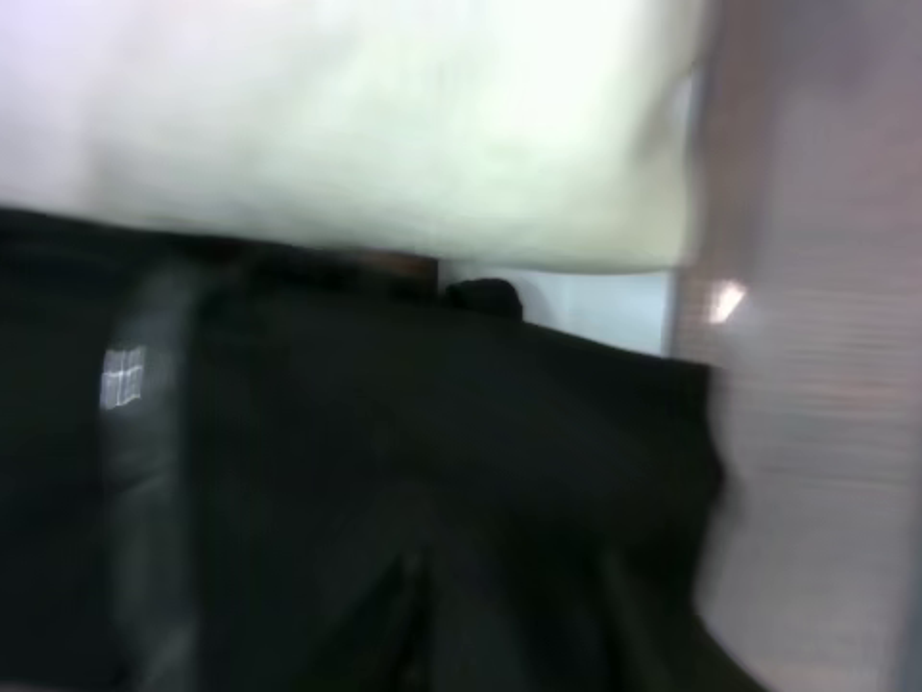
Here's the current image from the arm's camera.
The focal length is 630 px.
State the distance between the gripper fingertips and the cloth near 454,469. I need it in centimeters.
Answer: approximately 3.3 cm
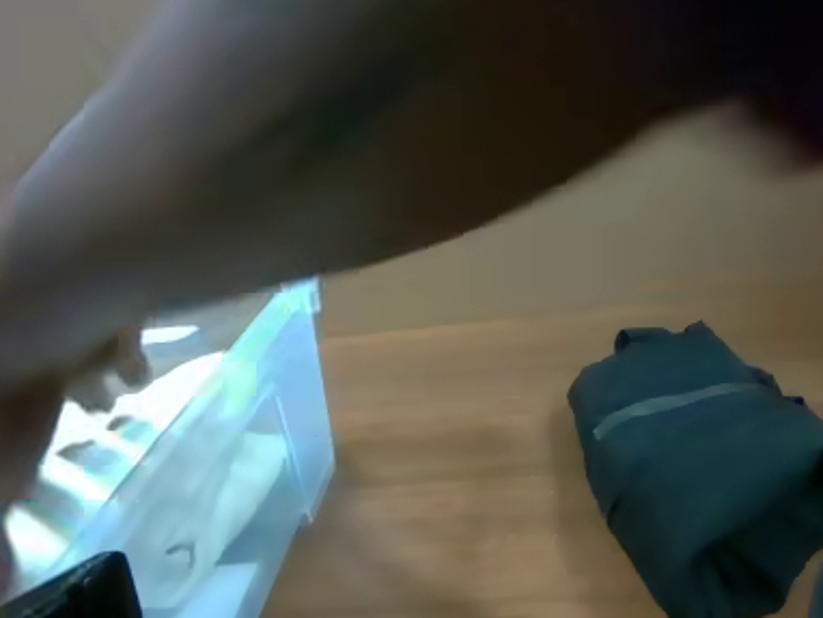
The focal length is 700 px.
State the distance between the gripper fingertips and the container near 246,433. I need it in centimeters.
Answer: approximately 26.1 cm
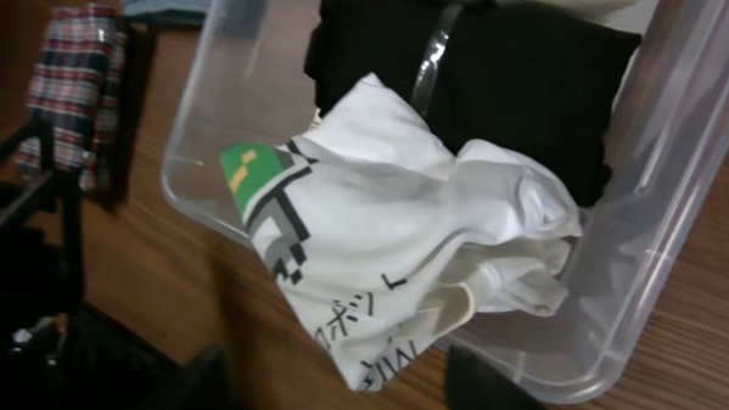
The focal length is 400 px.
State the distance between the gripper fingertips and the container near 562,353. I need it in centimeters.
Answer: approximately 13.1 cm
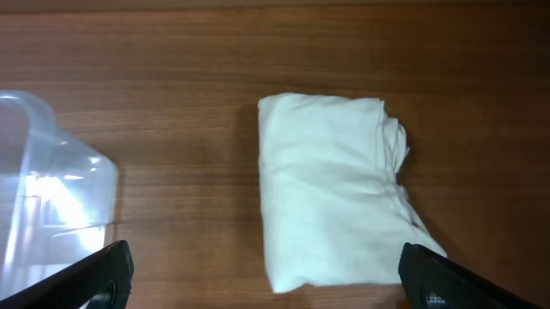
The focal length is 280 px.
State the distance between the gripper fingertips and the container near 50,177. I need it in centimeters.
Answer: approximately 18.9 cm
